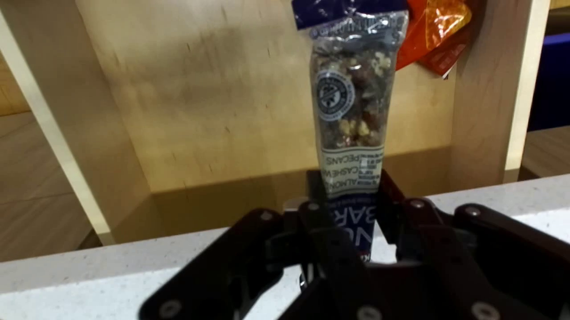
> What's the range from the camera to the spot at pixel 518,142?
26.1 cm
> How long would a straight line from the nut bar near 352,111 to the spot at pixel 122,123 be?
27.9 cm
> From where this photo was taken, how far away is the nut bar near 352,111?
13.3 cm
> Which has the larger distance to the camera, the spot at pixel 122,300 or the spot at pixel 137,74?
the spot at pixel 137,74
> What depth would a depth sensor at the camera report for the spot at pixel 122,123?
33.1 cm
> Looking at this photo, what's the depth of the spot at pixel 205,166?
36.1 cm
